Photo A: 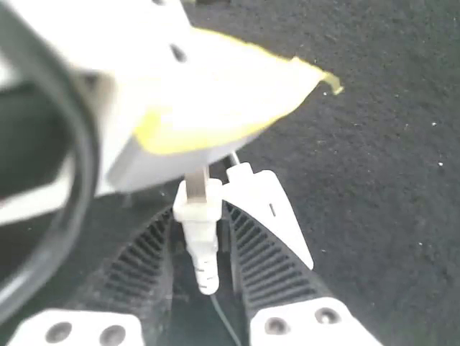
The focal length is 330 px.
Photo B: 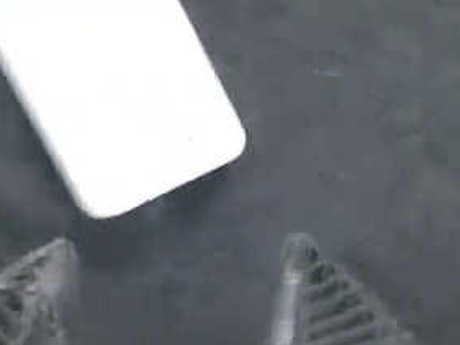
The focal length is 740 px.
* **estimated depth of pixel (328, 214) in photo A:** 16.7 centimetres
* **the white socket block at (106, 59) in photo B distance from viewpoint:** 13.7 centimetres
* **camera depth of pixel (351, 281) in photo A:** 16.4 centimetres
